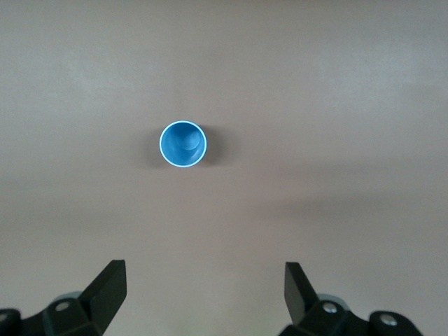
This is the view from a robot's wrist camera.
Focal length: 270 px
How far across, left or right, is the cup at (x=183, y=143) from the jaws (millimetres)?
Left by 73 mm.
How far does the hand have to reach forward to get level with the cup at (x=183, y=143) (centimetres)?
Approx. 40.1 cm.
